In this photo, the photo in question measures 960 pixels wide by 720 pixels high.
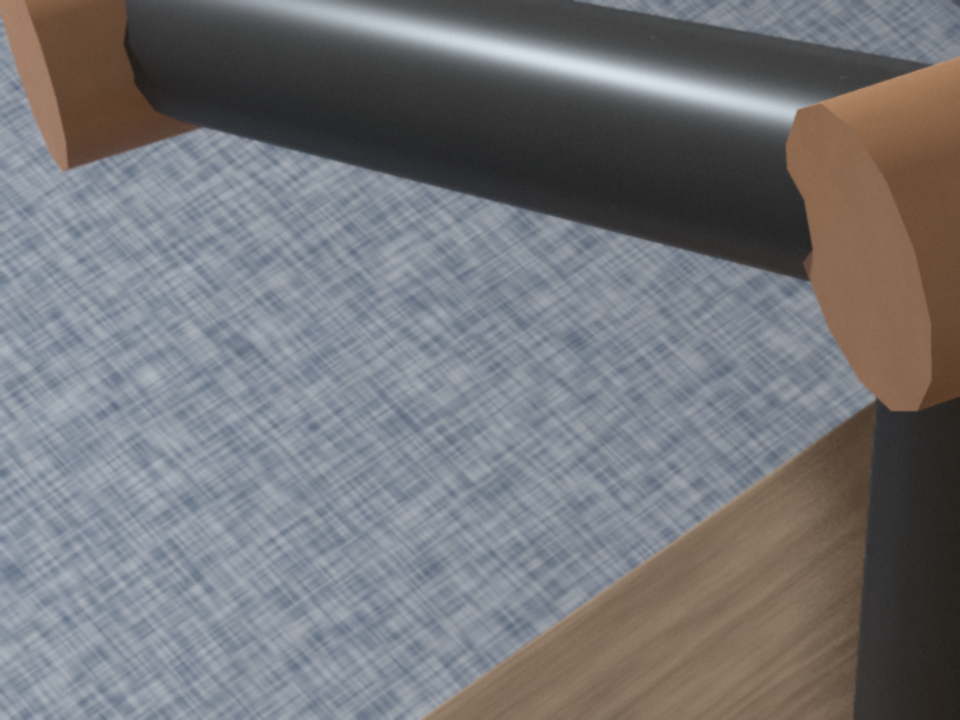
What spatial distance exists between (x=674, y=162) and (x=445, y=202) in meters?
1.552

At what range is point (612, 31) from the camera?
903 mm

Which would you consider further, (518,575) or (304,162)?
(304,162)

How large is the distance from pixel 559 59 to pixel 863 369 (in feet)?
0.449

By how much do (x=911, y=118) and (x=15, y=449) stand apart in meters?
1.564

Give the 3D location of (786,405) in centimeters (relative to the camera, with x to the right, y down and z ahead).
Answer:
(21.1, 3.1, 229.7)

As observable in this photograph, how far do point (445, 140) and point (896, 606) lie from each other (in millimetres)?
182

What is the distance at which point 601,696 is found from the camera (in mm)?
1227

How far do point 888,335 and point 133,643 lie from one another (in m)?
1.435

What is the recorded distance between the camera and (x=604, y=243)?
7.834ft

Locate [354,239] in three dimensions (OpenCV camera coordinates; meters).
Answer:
(-0.090, -0.087, 2.394)

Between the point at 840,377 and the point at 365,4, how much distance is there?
1370mm

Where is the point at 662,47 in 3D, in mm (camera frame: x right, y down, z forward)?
(48, -83, 885)

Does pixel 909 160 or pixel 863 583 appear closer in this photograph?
pixel 909 160

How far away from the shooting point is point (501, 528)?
223.8 cm

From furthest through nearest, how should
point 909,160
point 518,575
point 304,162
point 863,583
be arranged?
1. point 304,162
2. point 518,575
3. point 863,583
4. point 909,160

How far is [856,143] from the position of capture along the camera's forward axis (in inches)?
30.76

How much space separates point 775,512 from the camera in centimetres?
127.6

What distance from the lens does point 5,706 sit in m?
2.158

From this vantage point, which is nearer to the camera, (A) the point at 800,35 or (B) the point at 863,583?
(B) the point at 863,583

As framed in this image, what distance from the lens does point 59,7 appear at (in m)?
1.056

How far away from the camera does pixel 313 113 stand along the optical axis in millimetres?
989

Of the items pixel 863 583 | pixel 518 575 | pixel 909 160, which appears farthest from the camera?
pixel 518 575
